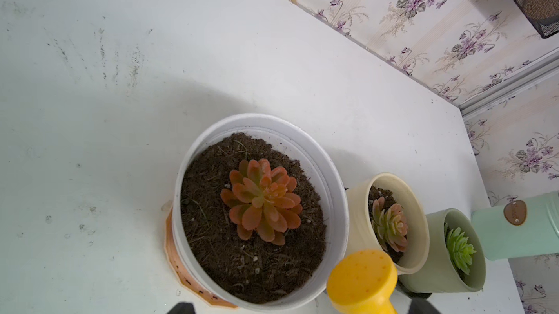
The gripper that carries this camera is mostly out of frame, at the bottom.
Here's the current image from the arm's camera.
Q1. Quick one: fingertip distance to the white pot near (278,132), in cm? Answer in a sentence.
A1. The white pot near (278,132) lies roughly 15 centimetres from the fingertips.

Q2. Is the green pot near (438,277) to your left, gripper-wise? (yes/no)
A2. No

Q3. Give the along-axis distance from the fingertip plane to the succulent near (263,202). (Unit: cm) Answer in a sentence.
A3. The approach depth from the fingertips to the succulent near (263,202) is about 9 centimetres.

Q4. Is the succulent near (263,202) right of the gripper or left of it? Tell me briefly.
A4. Measured against the claw, the succulent near (263,202) lies left.

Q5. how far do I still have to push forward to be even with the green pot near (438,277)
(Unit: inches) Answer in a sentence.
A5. The forward offset of the green pot near (438,277) from the gripper's fingertips along the approach axis is 7 inches.

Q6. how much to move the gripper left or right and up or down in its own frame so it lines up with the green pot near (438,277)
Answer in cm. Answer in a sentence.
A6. Move the gripper 17 centimetres to the right and 18 centimetres down.

